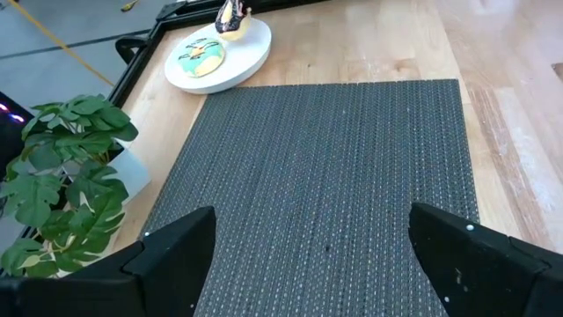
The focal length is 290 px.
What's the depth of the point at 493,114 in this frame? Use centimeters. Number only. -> 31.8
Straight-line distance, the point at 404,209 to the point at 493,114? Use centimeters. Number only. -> 15.8
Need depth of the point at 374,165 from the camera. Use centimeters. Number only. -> 31.7
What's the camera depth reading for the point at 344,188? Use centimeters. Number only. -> 31.0
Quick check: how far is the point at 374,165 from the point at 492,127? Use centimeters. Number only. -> 13.5
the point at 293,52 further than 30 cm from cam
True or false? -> True
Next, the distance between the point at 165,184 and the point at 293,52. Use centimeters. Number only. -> 29.0
